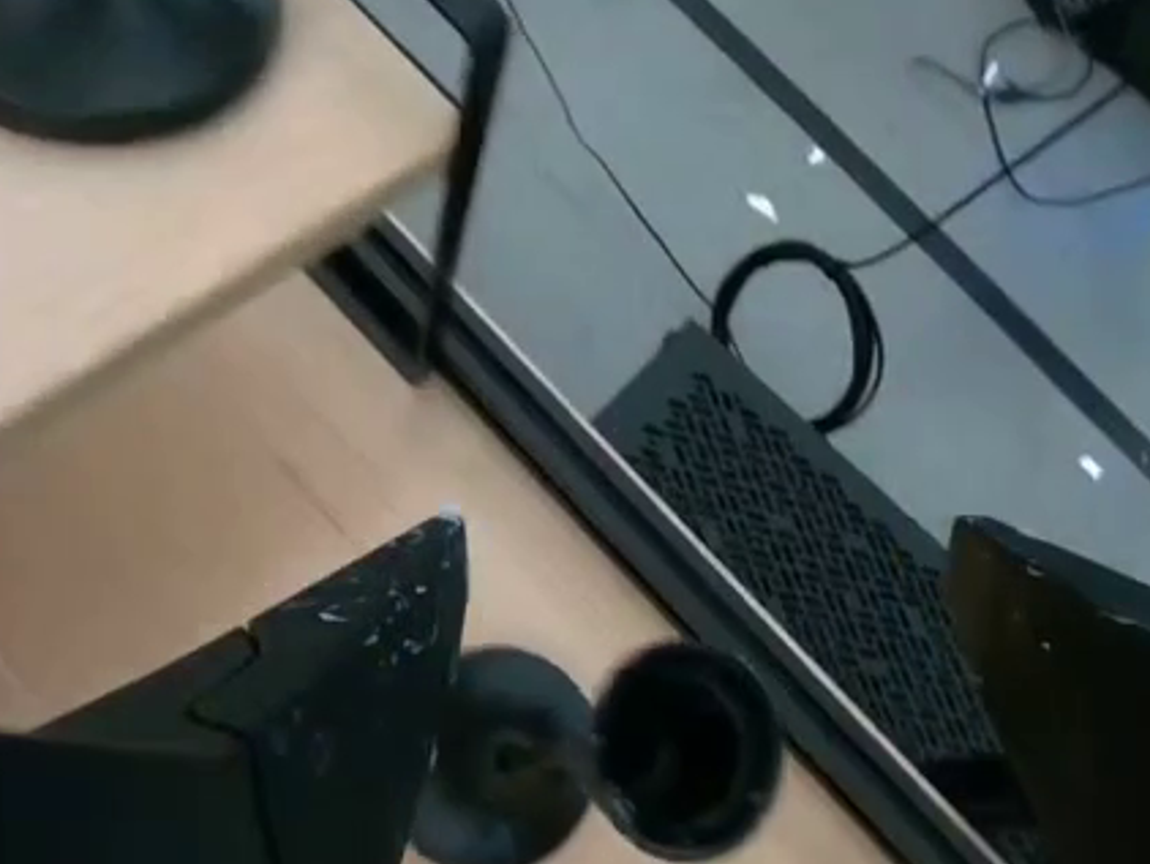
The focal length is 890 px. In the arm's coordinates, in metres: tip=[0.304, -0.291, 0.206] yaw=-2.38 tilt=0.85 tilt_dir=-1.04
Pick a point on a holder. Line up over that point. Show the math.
Holder: at (557, 750)
Going straight down, the gripper lands at: (494, 724)
Offset right in the picture ~ 0.019 m
Offset up in the picture ~ -0.007 m
Picture right, in the arm's axes = (cos(yaw), sin(yaw)) = (cos(-2.38), sin(-2.38)) = (-0.724, -0.690)
Picture up, in the arm's axes = (-sin(yaw), cos(yaw)) = (0.690, -0.724)
Move = offset right * picture right + offset up * picture up = 0.019 * (-0.724, -0.690) + (-0.007) * (0.690, -0.724) = (-0.019, -0.008) m
Goal = tip + move = (0.304, -0.291) + (-0.019, -0.008) = (0.285, -0.299) m
Distance to move = sqrt((-0.019)**2 + (-0.008)**2) = 0.021 m
Lined up before the move (within 0.02 m)? 0.021 >= 0.02, so no
